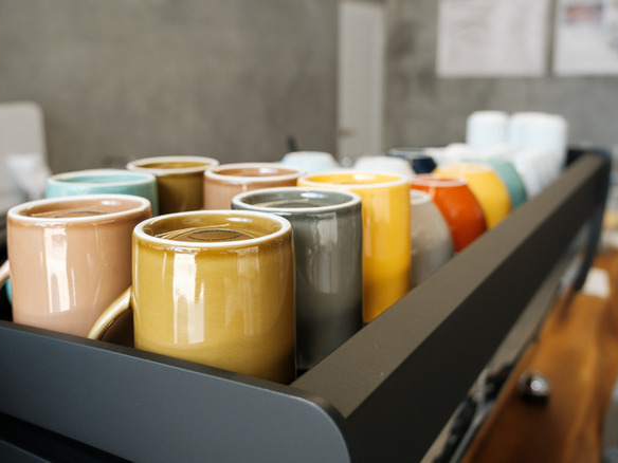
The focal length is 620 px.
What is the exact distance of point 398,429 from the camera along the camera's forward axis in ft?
1.33

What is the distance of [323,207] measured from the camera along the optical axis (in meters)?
0.49

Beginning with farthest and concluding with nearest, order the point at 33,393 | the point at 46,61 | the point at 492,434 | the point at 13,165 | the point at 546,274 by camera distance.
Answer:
the point at 46,61, the point at 13,165, the point at 492,434, the point at 546,274, the point at 33,393

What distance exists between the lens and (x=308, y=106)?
5.30m

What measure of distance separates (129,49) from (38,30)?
2.02 feet

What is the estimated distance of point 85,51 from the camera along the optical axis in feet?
10.6

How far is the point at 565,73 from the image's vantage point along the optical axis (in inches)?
223

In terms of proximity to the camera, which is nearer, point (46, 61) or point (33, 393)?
point (33, 393)

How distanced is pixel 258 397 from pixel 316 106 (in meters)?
5.22

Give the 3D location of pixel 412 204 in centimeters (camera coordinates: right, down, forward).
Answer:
(12, -3, 71)

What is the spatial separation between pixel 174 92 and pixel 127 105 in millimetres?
415

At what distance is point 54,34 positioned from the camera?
3.06 m

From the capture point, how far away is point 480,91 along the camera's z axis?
19.7 ft

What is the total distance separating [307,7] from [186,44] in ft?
5.22

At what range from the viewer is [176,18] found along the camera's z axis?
3.81 metres

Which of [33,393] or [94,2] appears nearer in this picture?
[33,393]

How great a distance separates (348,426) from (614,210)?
3.38m

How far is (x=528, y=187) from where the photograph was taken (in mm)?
1140

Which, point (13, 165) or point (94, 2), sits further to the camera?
point (94, 2)

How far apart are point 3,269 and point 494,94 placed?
5972 mm

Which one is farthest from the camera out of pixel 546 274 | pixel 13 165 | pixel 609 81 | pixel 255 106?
pixel 609 81

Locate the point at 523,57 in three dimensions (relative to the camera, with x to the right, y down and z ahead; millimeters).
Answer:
(1970, -1604, 5790)

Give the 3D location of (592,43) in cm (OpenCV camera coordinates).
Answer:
(247, -164, 553)
